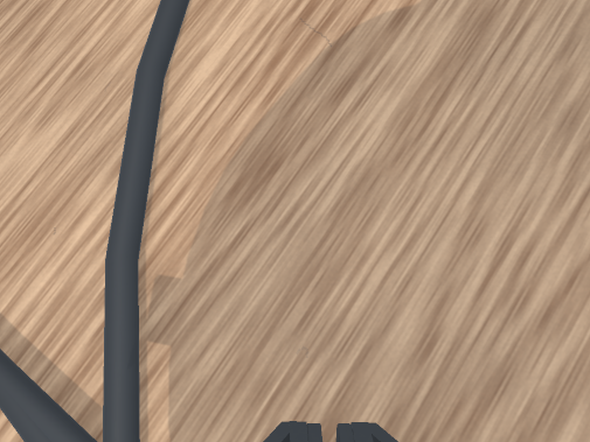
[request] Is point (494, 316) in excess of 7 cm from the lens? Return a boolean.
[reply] true
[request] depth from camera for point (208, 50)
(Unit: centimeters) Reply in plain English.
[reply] Relative to the camera, point (208, 50) sits at a depth of 15.5 cm.
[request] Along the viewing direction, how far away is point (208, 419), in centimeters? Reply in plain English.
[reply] Point (208, 419) appears at a camera distance of 11.8 cm.
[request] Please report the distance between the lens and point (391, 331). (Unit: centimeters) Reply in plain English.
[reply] The z-distance from the camera to point (391, 331) is 12.0 cm.
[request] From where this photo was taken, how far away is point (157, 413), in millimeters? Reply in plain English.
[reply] The camera sees point (157, 413) at a depth of 120 mm.
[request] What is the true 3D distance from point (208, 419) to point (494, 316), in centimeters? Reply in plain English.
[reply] From point (208, 419) to point (494, 316) it is 5.8 cm.
